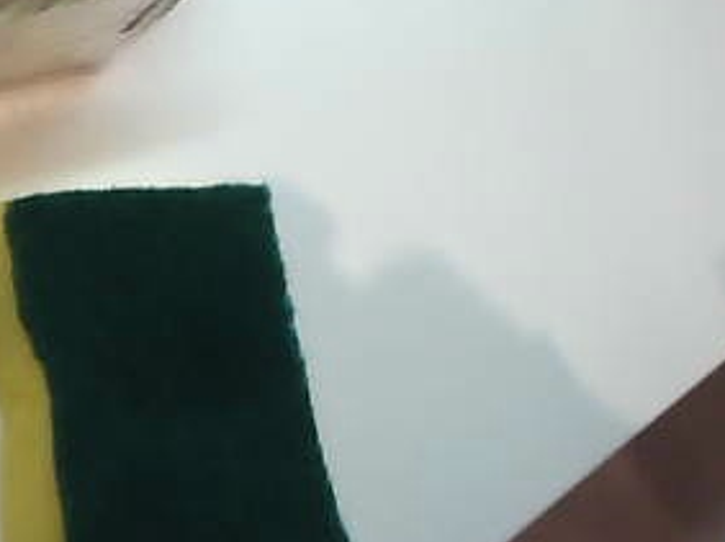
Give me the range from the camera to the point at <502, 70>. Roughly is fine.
404 mm
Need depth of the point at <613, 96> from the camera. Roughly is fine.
445 mm
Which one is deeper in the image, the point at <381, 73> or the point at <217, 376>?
the point at <381, 73>
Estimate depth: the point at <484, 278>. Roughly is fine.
368 mm
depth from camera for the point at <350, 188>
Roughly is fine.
341 mm
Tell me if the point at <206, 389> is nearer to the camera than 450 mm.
yes
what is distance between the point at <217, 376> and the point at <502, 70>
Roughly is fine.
190 mm
